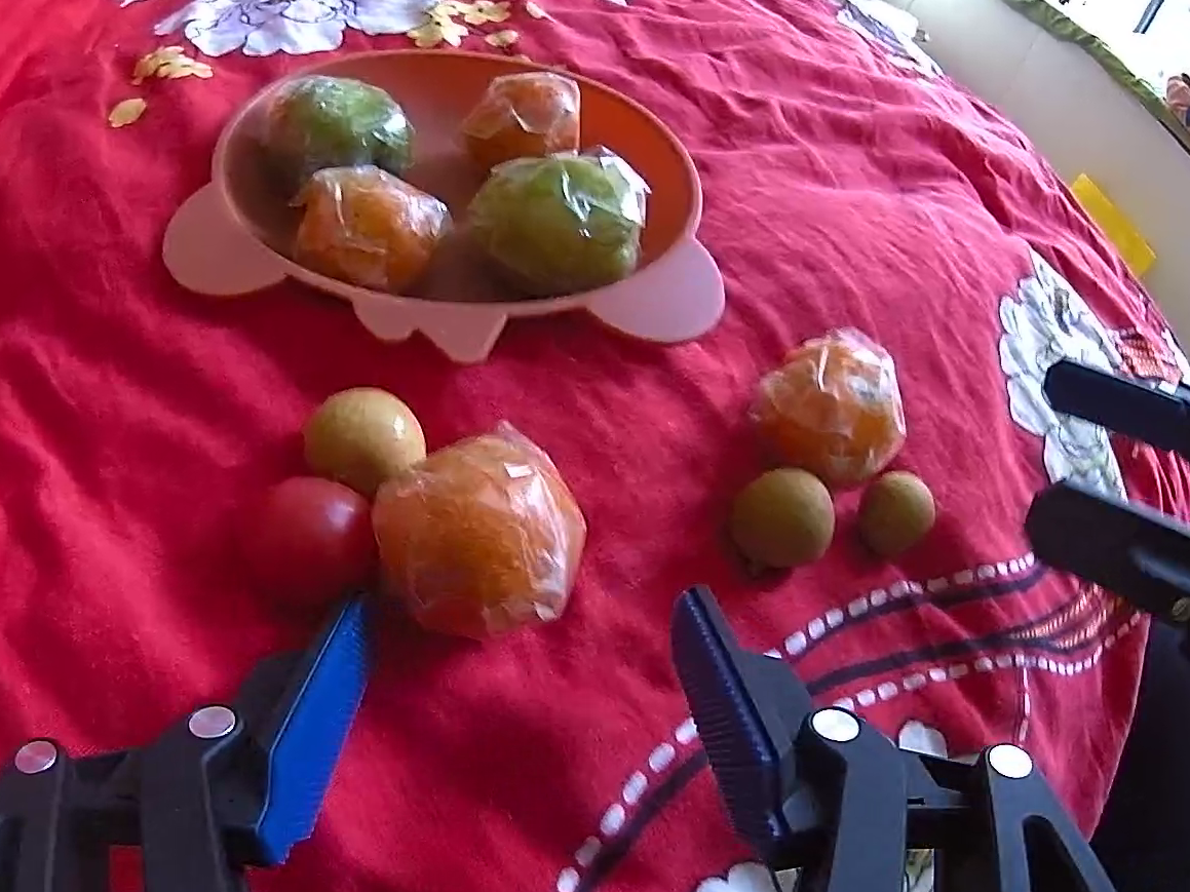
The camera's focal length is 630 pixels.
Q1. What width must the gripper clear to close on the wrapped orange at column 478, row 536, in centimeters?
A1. Something like 4.0 cm.

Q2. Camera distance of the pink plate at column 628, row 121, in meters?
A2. Depth: 0.208 m.

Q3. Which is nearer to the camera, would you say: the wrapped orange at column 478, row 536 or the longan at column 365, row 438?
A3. I'd say the wrapped orange.

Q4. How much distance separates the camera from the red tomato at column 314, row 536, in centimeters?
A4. 11.8 cm, roughly.

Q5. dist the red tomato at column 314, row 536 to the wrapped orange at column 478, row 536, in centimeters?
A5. Estimated: 3.4 cm.

